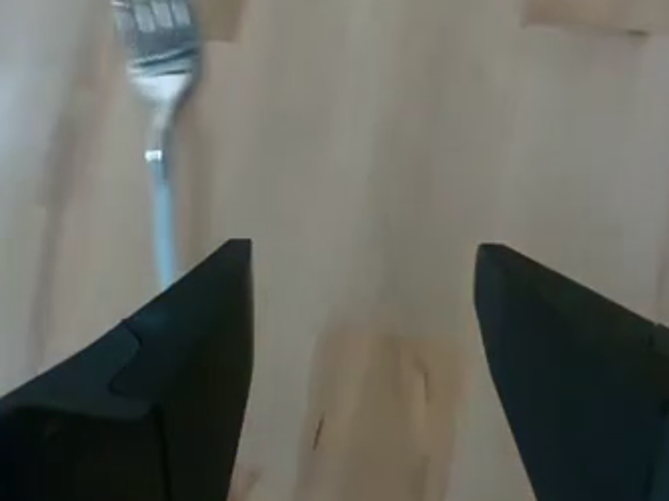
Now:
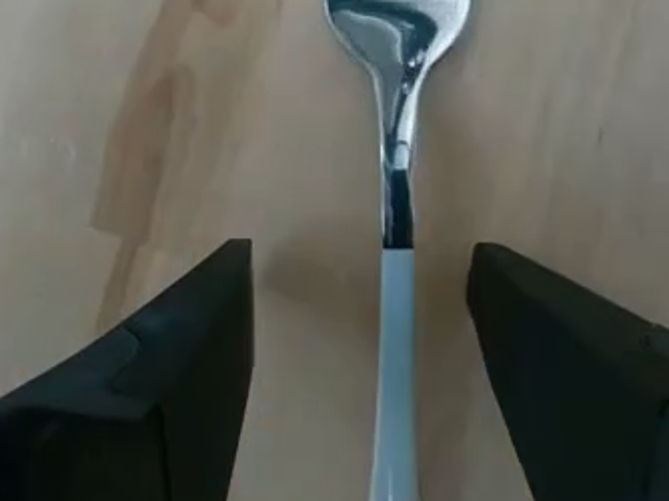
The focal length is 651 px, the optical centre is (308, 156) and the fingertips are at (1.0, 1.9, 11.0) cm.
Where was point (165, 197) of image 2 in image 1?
[66, 183]
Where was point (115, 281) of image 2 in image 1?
[47, 234]
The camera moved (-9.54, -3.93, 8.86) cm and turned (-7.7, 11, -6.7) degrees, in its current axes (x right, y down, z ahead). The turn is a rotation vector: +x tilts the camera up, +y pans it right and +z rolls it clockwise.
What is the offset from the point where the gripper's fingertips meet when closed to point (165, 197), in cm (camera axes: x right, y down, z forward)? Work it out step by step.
Same point in image 1: (66, 183)
Lens distortion: small
Corrected for the turn = (66, 183) rotated by (7.7, -11, 6.7) degrees = (-88, 54)
Disparity in x = -88 - 165 = -253 px
Pixels from centre = -88 - 308 = -396 px
Depth = (focal length * move right - pixels from centre * move ahead) / disparity = (651 * (-9.54) - (-396) * 8.86) / (-253) = (-6210.54 - (-3508.56)) / (-253) = -2701.98 / (-253) = 10.7 cm
Right of the camera = (x - centre x) * depth / focal length = (165 - 308) * 10.7 / 651 = -2.4 cm
Down from the camera = (y - centre y) * depth / focal length = (197 - 156) * 10.7 / 651 = 0.7 cm
From the fingertips = (right, down, depth) - fingertips = (-2.4, 0.7, 10.7) - (1.0, 1.9, 11.0) = (-3.4, -1.2, -0.3) cm
Would closing now pinch that exact spot? maybe
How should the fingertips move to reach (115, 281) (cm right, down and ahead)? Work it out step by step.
Same point in image 1: (47, 234)
Lens distortion: small
Corrected for the turn = (47, 234) rotated by (7.7, -11, 6.7) degrees = (-114, 108)
Disparity in x = -114 - 115 = -229 px
Pixels from centre = -114 - 308 = -422 px
Depth = (focal length * move right - pixels from centre * move ahead) / disparity = (651 * (-9.54) - (-422) * 8.86) / (-229) = (-6210.54 - (-3738.92)) / (-229) = -2471.62 / (-229) = 10.8 cm
Right of the camera = (x - centre x) * depth / focal length = (115 - 308) * 10.8 / 651 = -3.2 cm
Down from the camera = (y - centre y) * depth / focal length = (281 - 156) * 10.8 / 651 = 2.1 cm
From the fingertips = (right, down, depth) - fingertips = (-3.2, 2.1, 10.8) - (1.0, 1.9, 11.0) = (-4.2, 0.2, -0.2) cm
Would closing now pinch that exact spot? maybe
